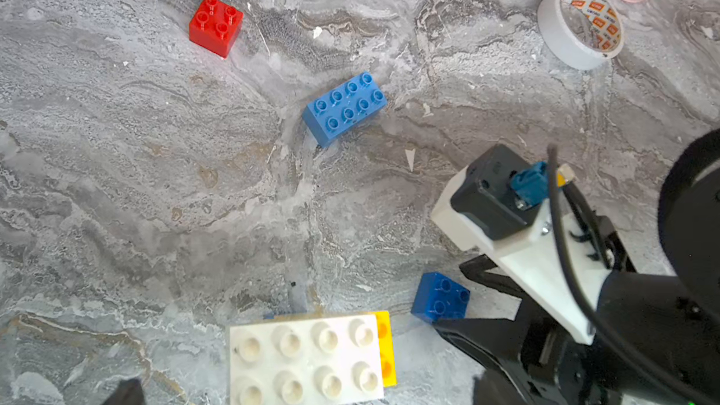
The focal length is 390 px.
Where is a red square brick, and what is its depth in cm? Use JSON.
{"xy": [214, 25], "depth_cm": 29.9}
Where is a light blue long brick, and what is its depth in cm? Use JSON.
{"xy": [345, 107], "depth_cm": 30.7}
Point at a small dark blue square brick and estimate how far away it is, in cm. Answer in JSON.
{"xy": [441, 296], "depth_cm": 28.3}
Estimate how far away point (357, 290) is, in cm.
28.8
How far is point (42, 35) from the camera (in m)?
0.281
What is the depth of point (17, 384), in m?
0.222
